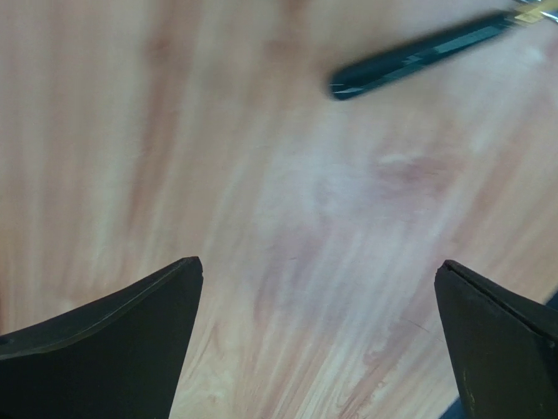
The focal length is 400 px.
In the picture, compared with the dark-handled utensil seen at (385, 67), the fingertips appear lower.
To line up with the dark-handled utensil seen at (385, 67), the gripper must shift right.
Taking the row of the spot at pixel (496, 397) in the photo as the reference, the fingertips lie above it.
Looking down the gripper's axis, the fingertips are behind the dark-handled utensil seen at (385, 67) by 9cm.
